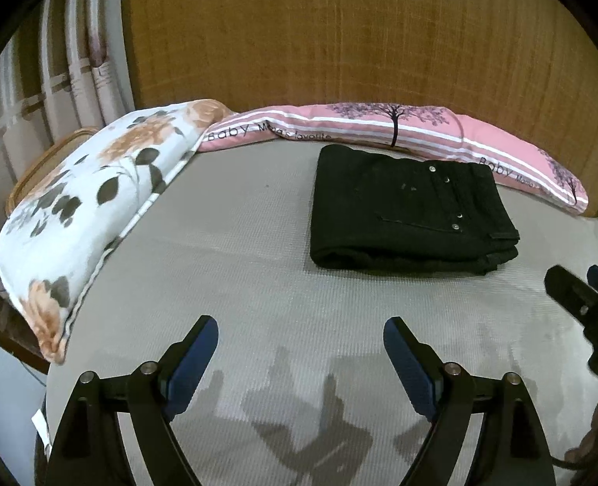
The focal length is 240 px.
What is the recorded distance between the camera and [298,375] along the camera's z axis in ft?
0.598

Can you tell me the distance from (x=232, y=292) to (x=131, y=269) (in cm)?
15.2

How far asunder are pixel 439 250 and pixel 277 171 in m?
0.275

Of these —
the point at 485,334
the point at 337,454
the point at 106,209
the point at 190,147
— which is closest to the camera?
the point at 337,454

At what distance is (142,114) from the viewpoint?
47.6cm

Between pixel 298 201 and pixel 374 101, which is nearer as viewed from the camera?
pixel 298 201

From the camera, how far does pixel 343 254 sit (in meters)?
0.227

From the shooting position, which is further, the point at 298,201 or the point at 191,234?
the point at 298,201

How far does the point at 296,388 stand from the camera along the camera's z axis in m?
0.175

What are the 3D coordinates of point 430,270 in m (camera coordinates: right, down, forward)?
(0.140, 0.028, 0.229)

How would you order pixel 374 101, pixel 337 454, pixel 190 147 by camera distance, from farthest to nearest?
pixel 374 101 → pixel 190 147 → pixel 337 454

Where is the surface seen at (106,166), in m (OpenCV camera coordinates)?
(-0.333, -0.137, 0.304)

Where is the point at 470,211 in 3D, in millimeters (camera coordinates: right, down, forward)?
(227, -44, 261)

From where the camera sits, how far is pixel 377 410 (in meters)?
0.157

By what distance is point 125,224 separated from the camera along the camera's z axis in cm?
29.9

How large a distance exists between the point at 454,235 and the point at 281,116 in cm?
37.6

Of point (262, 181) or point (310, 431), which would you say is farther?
point (262, 181)

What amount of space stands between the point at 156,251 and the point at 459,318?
37.2 centimetres

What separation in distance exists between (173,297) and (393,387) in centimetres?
23.6

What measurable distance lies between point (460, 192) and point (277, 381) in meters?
0.323

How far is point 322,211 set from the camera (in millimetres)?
271

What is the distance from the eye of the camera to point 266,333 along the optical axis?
209 mm

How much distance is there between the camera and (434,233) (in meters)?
0.242
